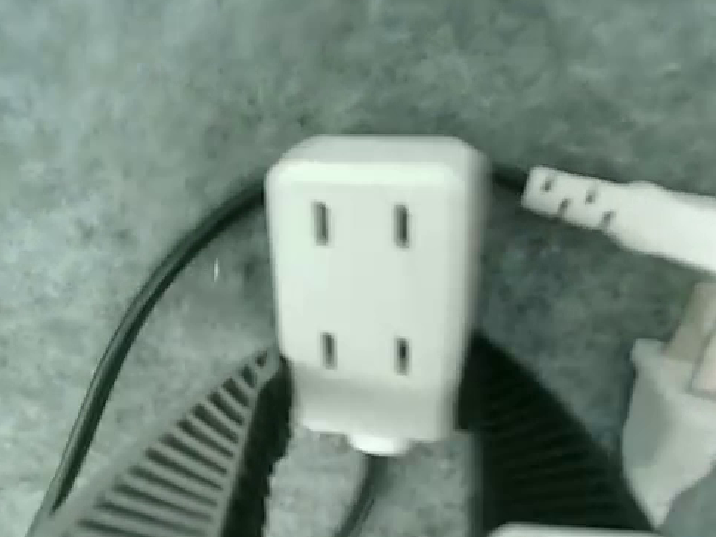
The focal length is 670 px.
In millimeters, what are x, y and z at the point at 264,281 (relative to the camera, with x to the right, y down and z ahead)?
(-17, 2, 126)

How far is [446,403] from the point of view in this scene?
0.109 m

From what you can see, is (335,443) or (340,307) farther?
(335,443)

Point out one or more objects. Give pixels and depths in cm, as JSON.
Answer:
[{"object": "white socket block", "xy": [371, 269], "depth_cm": 10.2}]

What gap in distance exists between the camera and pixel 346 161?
0.322 feet

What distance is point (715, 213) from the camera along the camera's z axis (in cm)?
10.1

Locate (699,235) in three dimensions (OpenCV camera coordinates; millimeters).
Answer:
(53, -5, 103)

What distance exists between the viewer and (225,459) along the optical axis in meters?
0.093

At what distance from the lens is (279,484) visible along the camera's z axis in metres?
0.135

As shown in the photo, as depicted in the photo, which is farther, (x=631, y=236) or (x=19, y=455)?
(x=19, y=455)

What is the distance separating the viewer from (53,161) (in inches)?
4.83

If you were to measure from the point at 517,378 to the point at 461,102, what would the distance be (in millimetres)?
49

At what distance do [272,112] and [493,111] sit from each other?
0.039 metres

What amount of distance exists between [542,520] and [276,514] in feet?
0.227

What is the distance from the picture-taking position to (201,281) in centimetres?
12.6

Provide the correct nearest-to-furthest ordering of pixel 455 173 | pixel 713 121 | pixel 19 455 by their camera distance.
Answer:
pixel 455 173 < pixel 713 121 < pixel 19 455

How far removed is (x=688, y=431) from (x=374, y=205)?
62 mm

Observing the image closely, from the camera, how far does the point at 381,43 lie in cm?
11.5
